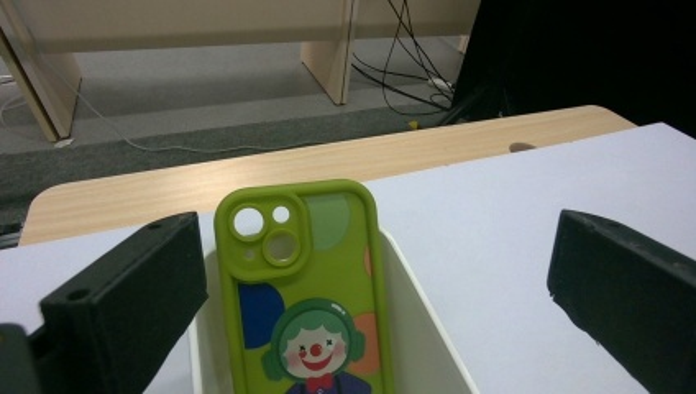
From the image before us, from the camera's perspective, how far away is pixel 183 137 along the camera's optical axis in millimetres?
1497

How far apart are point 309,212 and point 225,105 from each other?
170.7 cm

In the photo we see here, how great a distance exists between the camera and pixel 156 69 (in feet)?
6.33

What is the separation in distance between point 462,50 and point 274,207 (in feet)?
8.66

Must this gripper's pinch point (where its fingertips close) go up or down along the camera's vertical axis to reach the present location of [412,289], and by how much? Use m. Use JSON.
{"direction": "down", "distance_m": 0.034}

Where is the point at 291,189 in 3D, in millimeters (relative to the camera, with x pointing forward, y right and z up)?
(166, -26, 4)

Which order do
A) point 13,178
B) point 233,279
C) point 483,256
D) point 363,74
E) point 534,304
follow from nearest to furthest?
1. point 233,279
2. point 534,304
3. point 483,256
4. point 13,178
5. point 363,74

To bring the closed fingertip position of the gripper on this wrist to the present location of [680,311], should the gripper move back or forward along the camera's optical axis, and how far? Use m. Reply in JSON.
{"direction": "back", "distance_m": 0.052}

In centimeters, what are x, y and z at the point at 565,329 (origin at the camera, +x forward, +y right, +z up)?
(26.5, 16.4, -9.9)

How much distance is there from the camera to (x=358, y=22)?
1.56m

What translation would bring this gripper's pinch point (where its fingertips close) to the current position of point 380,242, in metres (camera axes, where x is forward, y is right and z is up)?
(0.062, 0.006, -0.014)

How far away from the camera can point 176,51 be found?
83.08 inches

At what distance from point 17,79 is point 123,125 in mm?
372

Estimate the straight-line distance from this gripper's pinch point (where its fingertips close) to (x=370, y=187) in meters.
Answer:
0.24

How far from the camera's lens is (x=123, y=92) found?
67.39 inches

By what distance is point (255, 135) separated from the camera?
155.3cm

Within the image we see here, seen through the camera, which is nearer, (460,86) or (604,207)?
(604,207)

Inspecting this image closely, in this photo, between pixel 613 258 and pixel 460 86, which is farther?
pixel 460 86

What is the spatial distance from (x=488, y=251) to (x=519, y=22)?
1.22 m

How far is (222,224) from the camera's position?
0.515 ft

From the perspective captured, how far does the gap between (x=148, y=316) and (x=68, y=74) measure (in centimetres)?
196.7

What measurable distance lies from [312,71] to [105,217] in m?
1.83

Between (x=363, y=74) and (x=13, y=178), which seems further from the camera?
(x=363, y=74)

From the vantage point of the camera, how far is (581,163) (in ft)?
1.44

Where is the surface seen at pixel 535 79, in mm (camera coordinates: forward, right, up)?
(1302, 693, 435)

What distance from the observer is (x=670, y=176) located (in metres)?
0.44

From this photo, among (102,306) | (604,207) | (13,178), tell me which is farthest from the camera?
(13,178)
